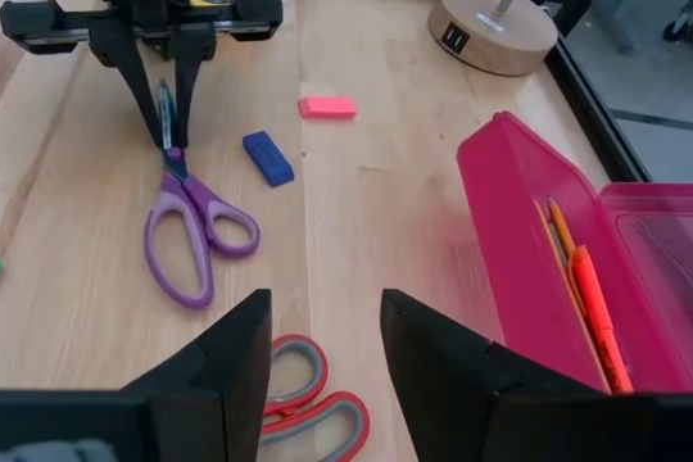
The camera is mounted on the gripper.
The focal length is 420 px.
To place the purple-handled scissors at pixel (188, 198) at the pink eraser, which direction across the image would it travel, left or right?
Right.
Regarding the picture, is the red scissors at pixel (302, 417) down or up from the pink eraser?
Down.
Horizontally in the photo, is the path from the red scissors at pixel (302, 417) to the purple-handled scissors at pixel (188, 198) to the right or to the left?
Left.
